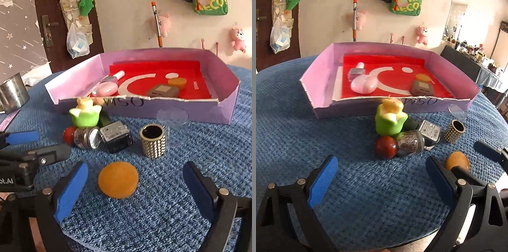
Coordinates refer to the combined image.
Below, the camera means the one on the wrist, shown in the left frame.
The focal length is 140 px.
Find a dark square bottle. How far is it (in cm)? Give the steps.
Position in the image: (114, 139)
Endpoints: (103, 142), (129, 130)
Size in the image = √((129 - 103)² + (142 - 130)²) = 29 px
True size ≈ 3.3 cm
Distance from the camera = focal length × true size / size in the image = 140 × 3.3 / 29 = 15.9 cm
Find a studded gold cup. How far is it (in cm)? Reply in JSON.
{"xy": [153, 141], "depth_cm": 13.6}
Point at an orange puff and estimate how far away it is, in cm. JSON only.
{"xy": [118, 182], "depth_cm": 11.7}
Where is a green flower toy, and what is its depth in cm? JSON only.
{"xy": [84, 114], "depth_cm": 18.0}
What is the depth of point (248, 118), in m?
0.172
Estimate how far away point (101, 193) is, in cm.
12.7
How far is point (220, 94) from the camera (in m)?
0.211
